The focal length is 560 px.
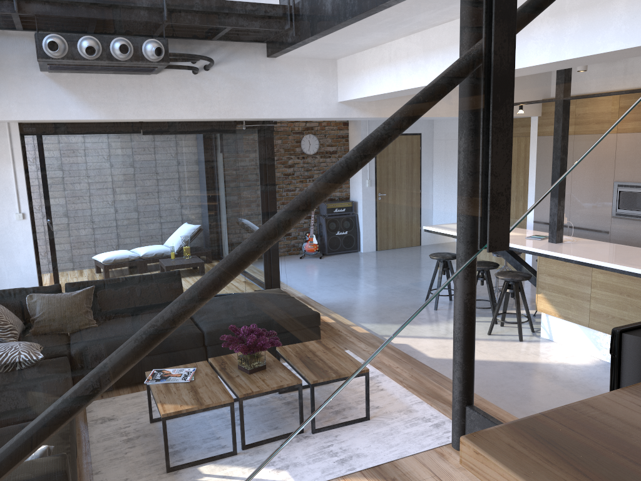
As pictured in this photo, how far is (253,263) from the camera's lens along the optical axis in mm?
469

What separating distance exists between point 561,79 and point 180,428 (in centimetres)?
51

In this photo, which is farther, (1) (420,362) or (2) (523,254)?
(2) (523,254)

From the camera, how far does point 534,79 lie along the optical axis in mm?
567

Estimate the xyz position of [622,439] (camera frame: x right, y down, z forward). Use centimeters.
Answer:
(27, 17, 51)

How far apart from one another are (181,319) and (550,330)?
559cm

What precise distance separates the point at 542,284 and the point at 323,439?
10.0ft

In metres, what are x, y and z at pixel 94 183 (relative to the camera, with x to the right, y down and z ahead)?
(-0.17, -0.05, 0.41)

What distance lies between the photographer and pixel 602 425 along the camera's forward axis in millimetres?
532

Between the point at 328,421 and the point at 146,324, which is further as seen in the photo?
the point at 328,421

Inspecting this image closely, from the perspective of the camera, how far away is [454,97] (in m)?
0.53

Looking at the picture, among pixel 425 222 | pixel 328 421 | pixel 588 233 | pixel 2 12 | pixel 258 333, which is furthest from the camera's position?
pixel 588 233

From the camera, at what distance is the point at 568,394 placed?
4311mm

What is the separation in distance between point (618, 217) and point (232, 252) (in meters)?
7.04

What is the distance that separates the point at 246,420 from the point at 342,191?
219 mm

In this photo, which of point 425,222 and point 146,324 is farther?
point 425,222

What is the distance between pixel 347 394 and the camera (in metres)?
3.96

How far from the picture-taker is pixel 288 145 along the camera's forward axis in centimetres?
47

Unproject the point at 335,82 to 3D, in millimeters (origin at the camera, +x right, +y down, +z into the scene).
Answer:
(13, -142, 476)

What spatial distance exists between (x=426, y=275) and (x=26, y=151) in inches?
14.2

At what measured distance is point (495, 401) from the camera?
13.9ft

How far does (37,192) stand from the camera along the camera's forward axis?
39cm

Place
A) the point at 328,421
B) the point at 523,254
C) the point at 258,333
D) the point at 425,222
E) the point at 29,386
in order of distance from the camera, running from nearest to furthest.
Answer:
the point at 29,386, the point at 258,333, the point at 425,222, the point at 328,421, the point at 523,254
